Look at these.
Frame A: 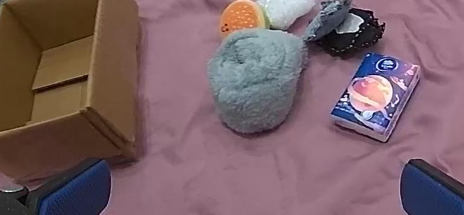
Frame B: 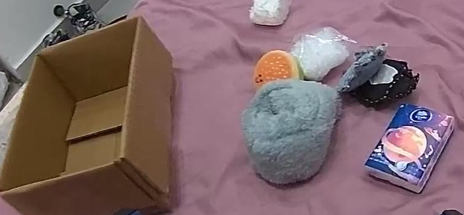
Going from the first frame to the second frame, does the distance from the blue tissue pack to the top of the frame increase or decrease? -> increase
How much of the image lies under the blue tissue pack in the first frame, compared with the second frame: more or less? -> more
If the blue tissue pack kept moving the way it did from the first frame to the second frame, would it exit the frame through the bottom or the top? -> the bottom
